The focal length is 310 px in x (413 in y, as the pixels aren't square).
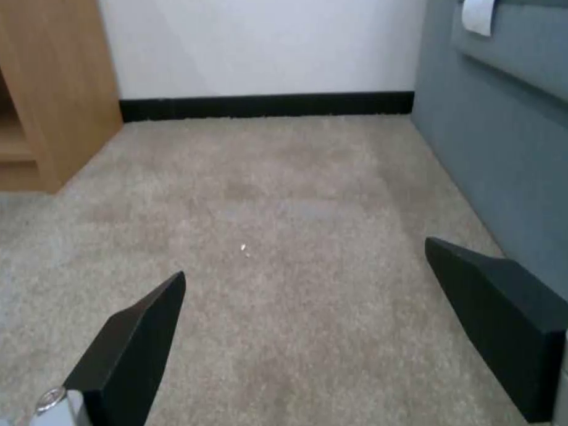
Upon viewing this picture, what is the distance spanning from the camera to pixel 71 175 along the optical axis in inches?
25.12

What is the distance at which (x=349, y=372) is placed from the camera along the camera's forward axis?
318 millimetres

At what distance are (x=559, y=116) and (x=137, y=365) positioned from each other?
16.35 inches

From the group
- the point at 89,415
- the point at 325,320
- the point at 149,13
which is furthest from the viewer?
the point at 149,13

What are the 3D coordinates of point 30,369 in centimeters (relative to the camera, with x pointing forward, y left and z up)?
(32.9, 27.7, -12.8)

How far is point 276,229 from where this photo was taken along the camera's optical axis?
49.2 centimetres

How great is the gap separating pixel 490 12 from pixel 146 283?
21.56 inches

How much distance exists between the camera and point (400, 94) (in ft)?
2.660

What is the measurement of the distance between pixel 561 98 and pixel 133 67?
0.869 metres

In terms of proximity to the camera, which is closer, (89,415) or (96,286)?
(89,415)

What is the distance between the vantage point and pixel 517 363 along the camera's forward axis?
8.1 cm

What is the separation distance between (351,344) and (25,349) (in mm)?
375

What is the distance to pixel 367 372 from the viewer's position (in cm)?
31.8

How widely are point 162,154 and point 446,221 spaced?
594 millimetres

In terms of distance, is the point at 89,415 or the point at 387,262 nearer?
the point at 89,415

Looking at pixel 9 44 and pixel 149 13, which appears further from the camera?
pixel 149 13

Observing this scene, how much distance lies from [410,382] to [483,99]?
0.340 meters

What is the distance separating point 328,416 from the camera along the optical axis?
28.8cm

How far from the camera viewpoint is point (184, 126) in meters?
0.804

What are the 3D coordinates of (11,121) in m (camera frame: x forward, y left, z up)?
(0.669, 0.606, 0.152)

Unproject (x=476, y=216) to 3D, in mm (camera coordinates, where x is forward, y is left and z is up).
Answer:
(500, -321, -4)

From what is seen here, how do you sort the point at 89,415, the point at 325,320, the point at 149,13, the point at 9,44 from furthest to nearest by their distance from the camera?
the point at 149,13, the point at 9,44, the point at 325,320, the point at 89,415

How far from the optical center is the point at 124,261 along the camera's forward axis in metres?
0.448
